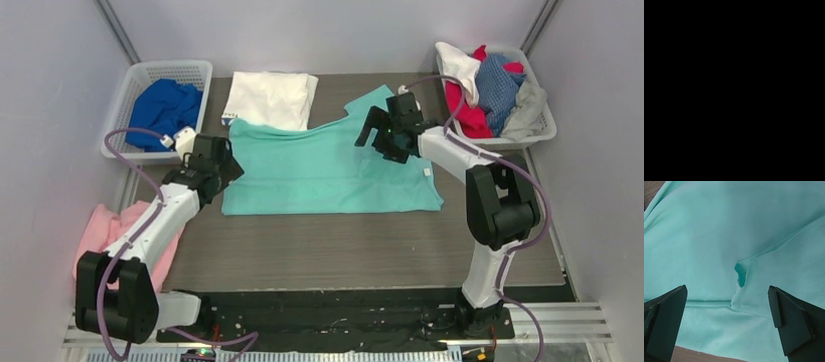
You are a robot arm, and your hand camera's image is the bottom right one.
Query: So how far is the surface at x=809, y=236 from the green cloth at x=703, y=245? Answer in centimetres.
Result: 14.2 cm
Query: What distance is the green cloth at x=703, y=245 from the camera at? Answer in centimetres.
Result: 22.3 cm
Query: What's the depth to the surface at x=811, y=346? Answer in centimetres.
Result: 7.3 cm
Query: Camera distance of the surface at x=707, y=244? Answer in centimetres.
Result: 21.9 cm
Query: Can you tell how far the surface at x=814, y=203 is from the camera? Answer in centimetres.
Result: 15.1 cm
Query: The surface at x=700, y=254 farther than the surface at x=677, y=315 by? Answer in centimetres.
Result: 11.1 cm
